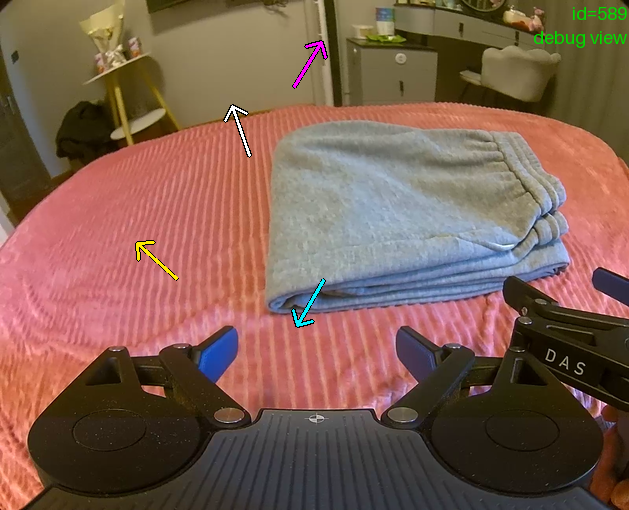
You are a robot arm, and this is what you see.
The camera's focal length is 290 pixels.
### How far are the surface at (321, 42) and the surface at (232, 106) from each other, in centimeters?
73.8 centimeters

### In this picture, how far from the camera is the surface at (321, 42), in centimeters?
127.5 centimeters

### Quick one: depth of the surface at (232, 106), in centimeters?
168.9 centimeters

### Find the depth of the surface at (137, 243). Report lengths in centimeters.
33.8 centimeters

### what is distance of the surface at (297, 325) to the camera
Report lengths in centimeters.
25.1 centimeters

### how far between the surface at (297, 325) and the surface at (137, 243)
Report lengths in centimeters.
25.2 centimeters

